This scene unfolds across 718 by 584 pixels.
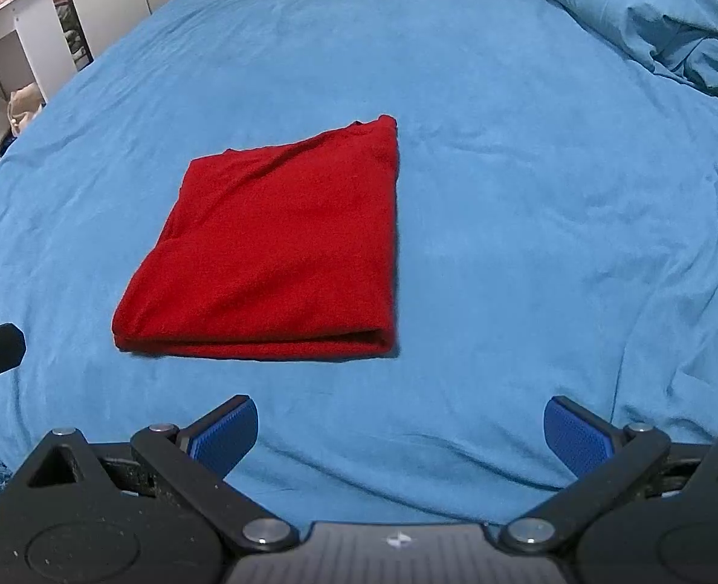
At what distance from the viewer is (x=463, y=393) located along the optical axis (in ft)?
0.886

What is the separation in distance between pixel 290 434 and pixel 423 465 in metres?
0.084

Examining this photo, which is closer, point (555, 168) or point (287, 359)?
point (287, 359)

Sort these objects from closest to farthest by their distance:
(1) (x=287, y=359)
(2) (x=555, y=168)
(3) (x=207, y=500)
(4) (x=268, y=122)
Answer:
(3) (x=207, y=500) → (1) (x=287, y=359) → (2) (x=555, y=168) → (4) (x=268, y=122)

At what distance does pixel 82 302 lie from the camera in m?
0.384

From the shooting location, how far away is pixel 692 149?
1.418 feet

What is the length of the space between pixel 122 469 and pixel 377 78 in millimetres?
667

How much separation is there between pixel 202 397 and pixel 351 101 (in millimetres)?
454

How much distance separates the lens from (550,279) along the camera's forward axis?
12.78 inches

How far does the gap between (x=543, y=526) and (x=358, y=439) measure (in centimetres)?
21.1

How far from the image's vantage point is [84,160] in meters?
0.608

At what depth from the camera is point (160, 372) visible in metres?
0.316

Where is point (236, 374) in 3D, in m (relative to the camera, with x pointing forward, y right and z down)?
(0.305, -0.087, 0.057)

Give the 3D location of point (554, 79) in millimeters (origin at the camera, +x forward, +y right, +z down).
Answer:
(577, 286, -324)

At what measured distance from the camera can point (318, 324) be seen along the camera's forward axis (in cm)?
29.7

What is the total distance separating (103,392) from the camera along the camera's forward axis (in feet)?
1.019

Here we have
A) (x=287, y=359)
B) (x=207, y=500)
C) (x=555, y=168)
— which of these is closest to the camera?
(x=207, y=500)

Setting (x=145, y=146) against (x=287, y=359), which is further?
(x=145, y=146)

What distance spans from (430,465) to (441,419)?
0.099 feet

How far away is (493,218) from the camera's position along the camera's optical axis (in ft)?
1.255

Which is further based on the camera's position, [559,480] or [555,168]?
[555,168]

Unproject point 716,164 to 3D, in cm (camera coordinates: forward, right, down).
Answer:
(40.5, 43.1, -16.3)

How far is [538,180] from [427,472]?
30.9 centimetres
